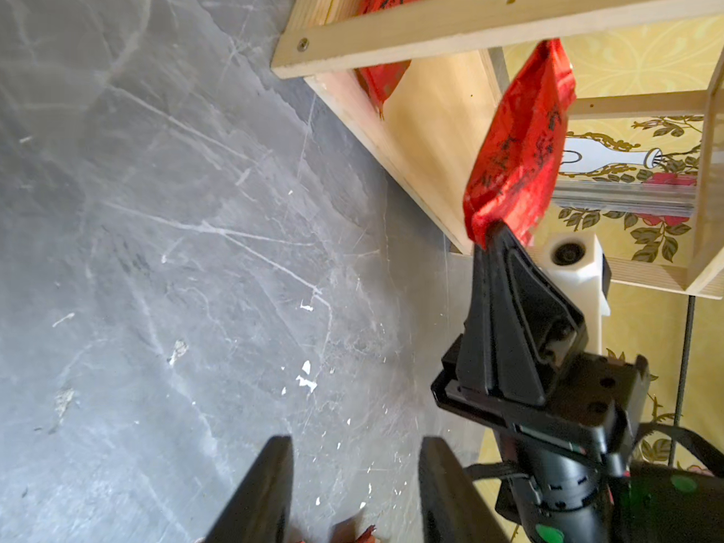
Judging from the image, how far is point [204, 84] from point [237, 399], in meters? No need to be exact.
approx 0.15m

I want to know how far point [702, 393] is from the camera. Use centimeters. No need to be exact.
Estimated at 66cm.

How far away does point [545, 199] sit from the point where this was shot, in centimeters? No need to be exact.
Somewhere near 20cm.

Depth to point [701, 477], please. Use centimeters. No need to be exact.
21cm, roughly.

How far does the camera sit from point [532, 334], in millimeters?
It's 203mm away.

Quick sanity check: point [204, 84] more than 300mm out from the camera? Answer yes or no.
no

